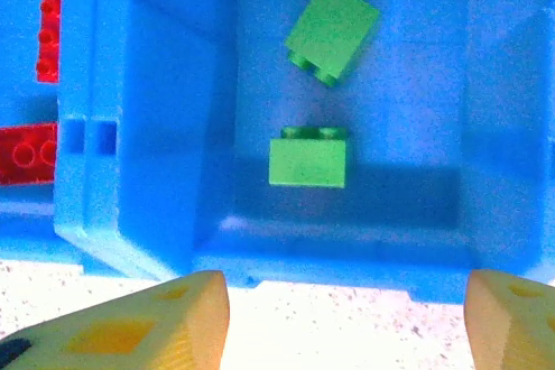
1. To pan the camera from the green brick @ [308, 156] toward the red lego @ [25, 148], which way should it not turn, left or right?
Right.
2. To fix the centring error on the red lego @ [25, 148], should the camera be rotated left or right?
Left.
